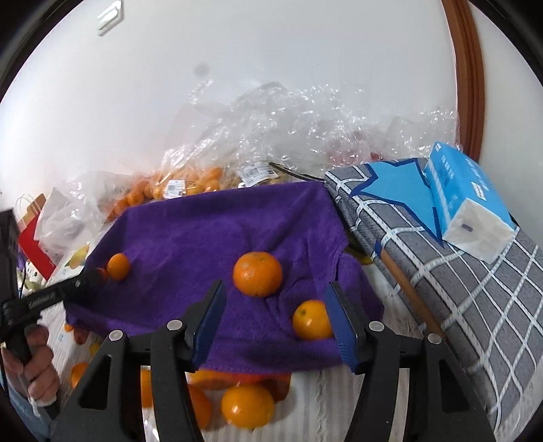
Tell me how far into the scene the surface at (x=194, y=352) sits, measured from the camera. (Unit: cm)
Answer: 6.1 cm or so.
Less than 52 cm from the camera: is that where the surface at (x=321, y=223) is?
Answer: yes
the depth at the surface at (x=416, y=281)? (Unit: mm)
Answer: Looks like 126 mm.
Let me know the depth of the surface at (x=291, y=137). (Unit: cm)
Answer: 33.2 cm or so.
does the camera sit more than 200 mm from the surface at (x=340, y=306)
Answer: no
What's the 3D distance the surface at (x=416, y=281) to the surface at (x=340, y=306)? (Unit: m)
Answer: 0.080 m
